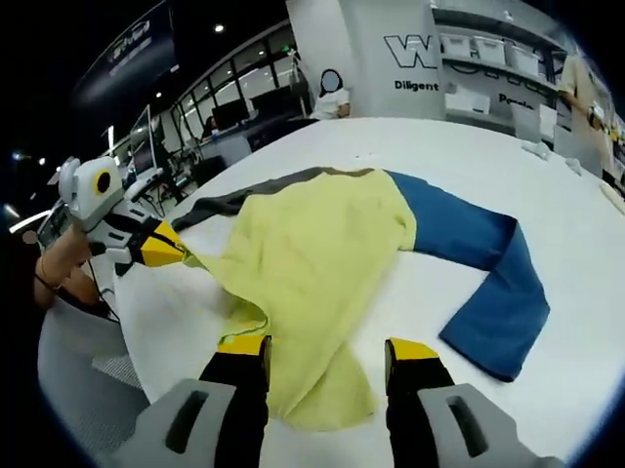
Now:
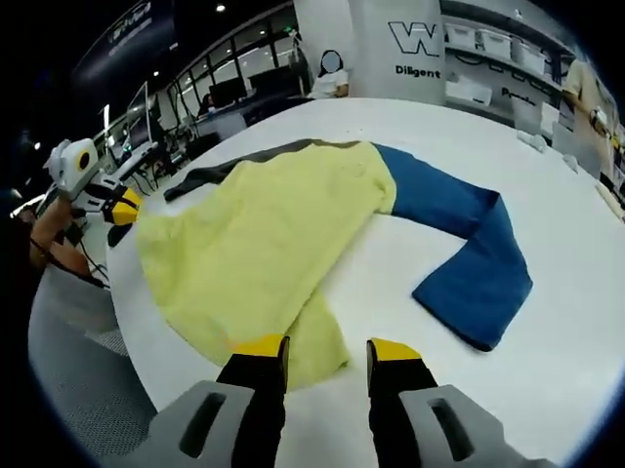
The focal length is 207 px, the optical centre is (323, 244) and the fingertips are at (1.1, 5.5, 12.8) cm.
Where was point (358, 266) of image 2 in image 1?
[385, 310]
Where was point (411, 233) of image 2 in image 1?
[435, 270]
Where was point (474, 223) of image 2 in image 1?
[495, 256]
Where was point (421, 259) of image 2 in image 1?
[446, 297]
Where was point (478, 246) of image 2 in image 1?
[498, 278]
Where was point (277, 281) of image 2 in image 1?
[302, 331]
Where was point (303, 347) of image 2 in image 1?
[331, 393]
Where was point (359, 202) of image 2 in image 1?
[381, 239]
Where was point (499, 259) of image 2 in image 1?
[518, 289]
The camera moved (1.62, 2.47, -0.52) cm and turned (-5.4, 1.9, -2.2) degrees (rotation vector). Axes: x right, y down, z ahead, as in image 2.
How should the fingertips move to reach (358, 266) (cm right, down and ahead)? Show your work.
Match in image 1: (385, 310)
Lens distortion: too large to triangulate
Estimated depth ≈ 18.6 cm
Right of the camera = (x - centre x) * depth / focal length = (358 - 323) * 18.6 / 207 = 3.1 cm
Down from the camera = (y - centre y) * depth / focal length = (266 - 244) * 18.6 / 207 = 2.0 cm
From the fingertips = (right, down, depth) - fingertips = (3.1, 2.0, 18.6) - (1.1, 5.5, 12.8) = (2.0, -3.5, 5.8) cm
Is that point where the fingertips would close? no
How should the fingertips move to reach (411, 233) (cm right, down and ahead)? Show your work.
Match in image 1: (435, 270)
Lens distortion: too large to triangulate
Estimated depth ≈ 20.3 cm
Right of the camera ≈ 9.2 cm
Down from the camera ≈ -1.2 cm
From the fingertips = (right, down, depth) - fingertips = (9.2, -1.2, 20.3) - (1.1, 5.5, 12.8) = (8.1, -6.7, 7.5) cm
Is that point where the fingertips would close? no
